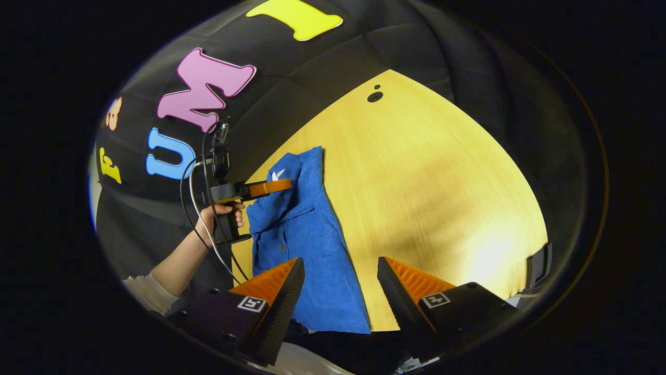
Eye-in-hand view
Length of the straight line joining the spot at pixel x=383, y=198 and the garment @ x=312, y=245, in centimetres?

19.8

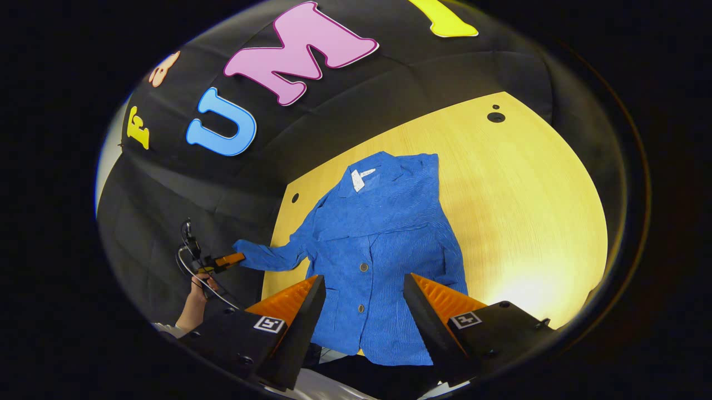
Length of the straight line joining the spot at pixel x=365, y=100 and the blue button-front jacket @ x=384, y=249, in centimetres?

47.2

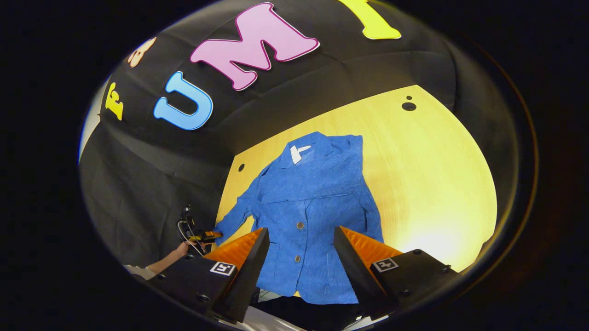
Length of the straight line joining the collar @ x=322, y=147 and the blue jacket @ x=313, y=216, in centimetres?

25.8

